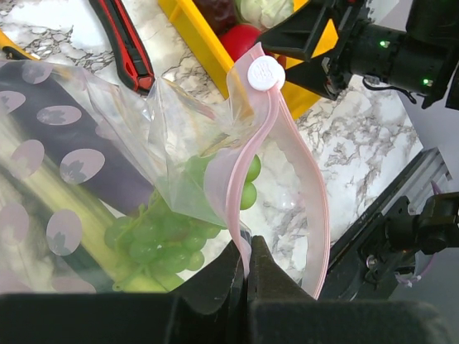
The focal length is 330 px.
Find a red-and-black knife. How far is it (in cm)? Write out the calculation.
Position in the image: (132, 62)
Edge pixels: (112, 49), (139, 38)
Span in the image = √((139 - 112)² + (49 - 38)²) = 29 px
Actual span ≈ 3.4 cm
Depth = focal length × actual span / span in the image = 330 × 3.4 / 29 = 38.7 cm
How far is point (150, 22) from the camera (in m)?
0.414
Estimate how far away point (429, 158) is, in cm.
77.1
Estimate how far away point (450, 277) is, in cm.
72.9
